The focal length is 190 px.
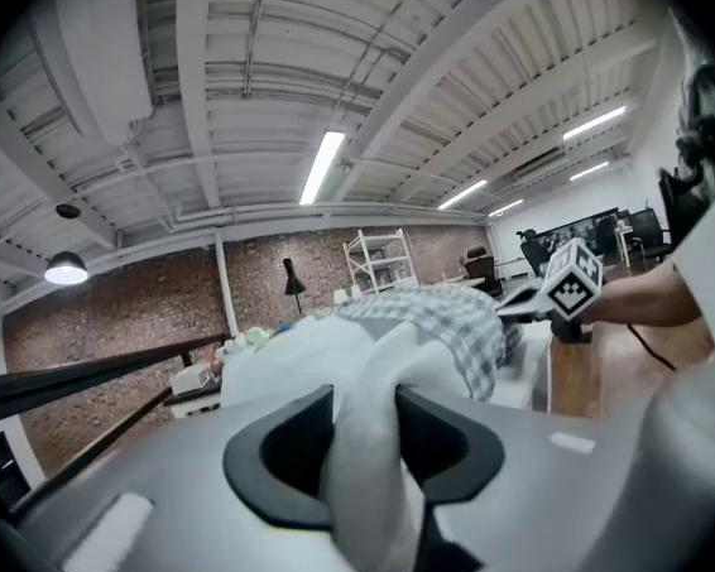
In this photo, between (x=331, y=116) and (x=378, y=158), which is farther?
(x=378, y=158)

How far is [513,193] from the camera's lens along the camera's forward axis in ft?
13.727

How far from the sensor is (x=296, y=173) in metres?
2.549

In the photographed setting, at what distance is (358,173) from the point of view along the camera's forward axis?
2505 mm

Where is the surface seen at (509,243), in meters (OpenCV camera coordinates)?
(4.337, -1.257, 4.571)

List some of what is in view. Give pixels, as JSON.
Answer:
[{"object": "white pillow", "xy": [312, 351]}, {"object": "checked pillowcase", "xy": [451, 322]}, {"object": "brick wall", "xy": [110, 315]}, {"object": "bare forearm", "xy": [636, 302]}]

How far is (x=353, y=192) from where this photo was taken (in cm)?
350.7

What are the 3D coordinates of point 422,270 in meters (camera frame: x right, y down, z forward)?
(1.525, -0.361, 4.346)

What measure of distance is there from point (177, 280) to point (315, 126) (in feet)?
9.331

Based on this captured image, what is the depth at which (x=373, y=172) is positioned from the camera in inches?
119.92

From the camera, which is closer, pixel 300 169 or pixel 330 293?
pixel 300 169

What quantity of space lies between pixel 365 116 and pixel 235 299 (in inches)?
119.63

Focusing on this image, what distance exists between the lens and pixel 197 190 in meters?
2.009

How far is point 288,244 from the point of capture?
312.3cm

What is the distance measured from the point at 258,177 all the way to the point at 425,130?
2.483 meters

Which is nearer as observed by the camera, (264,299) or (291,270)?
(291,270)

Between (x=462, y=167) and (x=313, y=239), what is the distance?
3.409 m

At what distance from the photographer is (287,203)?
2.695 meters
